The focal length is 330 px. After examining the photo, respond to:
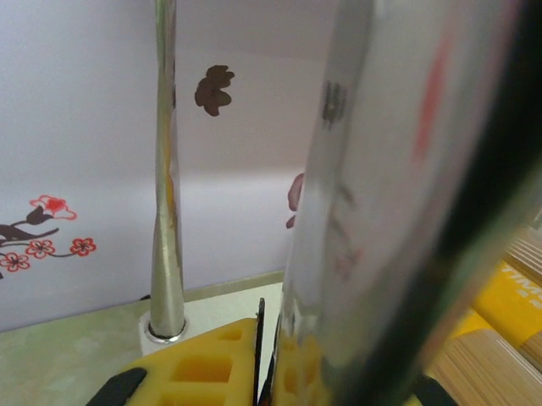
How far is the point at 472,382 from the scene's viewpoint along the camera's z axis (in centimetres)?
22.9

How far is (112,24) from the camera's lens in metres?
0.224

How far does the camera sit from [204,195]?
326mm

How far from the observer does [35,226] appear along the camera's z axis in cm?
27.0

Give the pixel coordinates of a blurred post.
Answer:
[381,211]

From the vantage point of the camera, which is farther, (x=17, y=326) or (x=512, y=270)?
(x=512, y=270)

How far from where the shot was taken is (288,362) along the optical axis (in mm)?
63

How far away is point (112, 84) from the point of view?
9.54 inches

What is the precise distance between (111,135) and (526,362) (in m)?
0.365

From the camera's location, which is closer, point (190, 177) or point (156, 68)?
point (156, 68)

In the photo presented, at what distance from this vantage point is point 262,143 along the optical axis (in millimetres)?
325

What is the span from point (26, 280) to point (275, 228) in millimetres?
244

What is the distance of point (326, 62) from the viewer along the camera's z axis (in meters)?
0.310

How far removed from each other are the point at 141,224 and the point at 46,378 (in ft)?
0.475

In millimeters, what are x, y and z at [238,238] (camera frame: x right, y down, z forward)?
(-36, 41, 373)

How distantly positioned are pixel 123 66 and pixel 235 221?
0.595 ft

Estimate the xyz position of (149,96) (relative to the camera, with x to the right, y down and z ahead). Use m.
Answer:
(-0.095, -0.083, 0.258)

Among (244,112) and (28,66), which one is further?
(244,112)
